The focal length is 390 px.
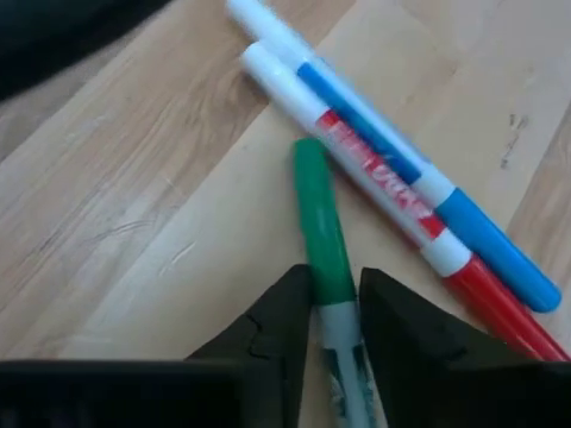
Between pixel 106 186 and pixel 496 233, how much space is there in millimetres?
100

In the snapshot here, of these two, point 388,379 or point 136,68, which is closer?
point 388,379

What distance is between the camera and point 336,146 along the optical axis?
0.10 metres

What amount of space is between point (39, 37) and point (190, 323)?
0.270 feet

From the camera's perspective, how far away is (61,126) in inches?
3.82

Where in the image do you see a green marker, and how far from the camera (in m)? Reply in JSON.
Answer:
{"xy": [327, 268], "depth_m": 0.094}

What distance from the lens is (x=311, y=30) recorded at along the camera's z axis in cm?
11.2

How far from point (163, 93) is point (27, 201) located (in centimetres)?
4.2

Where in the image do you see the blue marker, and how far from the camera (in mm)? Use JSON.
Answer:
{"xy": [393, 148], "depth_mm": 100}

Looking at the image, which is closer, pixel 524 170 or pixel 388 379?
pixel 388 379

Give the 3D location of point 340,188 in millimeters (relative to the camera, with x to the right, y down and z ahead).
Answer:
(15, -7, 104)

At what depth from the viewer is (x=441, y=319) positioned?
0.236 ft

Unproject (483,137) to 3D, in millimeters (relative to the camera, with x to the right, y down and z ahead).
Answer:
(59, -23, 112)

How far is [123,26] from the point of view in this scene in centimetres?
10.4

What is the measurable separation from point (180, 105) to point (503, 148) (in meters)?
0.09

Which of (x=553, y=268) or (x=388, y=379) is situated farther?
(x=553, y=268)

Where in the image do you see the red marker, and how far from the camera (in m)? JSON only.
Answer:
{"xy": [393, 202], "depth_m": 0.097}

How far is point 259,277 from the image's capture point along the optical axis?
0.10m

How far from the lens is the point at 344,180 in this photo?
104mm

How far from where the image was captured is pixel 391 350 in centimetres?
7.9
